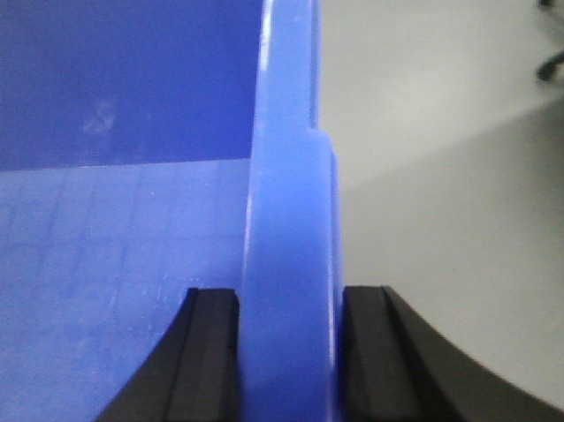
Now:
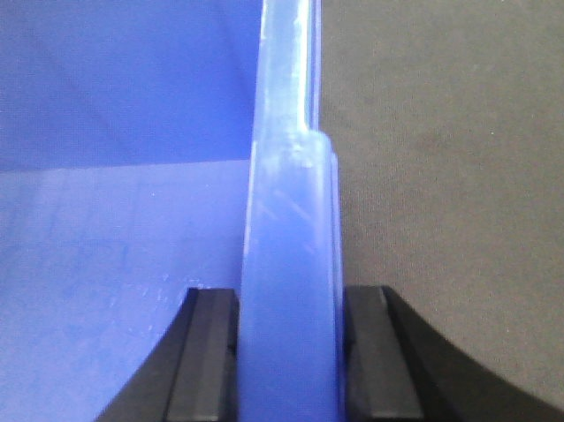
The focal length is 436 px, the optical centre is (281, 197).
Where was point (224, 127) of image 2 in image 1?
[221, 127]
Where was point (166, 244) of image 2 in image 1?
[164, 245]
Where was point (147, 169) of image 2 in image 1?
[145, 170]
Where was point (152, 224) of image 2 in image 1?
[150, 225]
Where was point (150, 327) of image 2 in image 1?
[147, 330]
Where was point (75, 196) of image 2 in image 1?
[73, 197]
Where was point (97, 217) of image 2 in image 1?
[95, 218]
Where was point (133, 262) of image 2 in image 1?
[131, 263]
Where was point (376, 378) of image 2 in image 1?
on the gripper
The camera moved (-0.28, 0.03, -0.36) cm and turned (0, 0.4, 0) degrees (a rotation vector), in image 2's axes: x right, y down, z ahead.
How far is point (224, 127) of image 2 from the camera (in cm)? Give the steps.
In image 1: (221, 127)
Lens distortion: small
Corrected for the turn = (221, 127) rotated by (0, -0.4, 0) degrees = (218, 127)
Parallax in x = 218 - 224 = -6 px, too small to triangulate
Depth by eye ≈ 28.0 cm
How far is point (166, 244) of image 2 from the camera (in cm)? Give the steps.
In image 1: (164, 245)
Lens distortion: small
Corrected for the turn = (164, 245) rotated by (0, -0.4, 0) degrees = (161, 245)
Parallax in x = 161 - 166 = -5 px, too small to triangulate
Depth by eye ≈ 29.9 cm
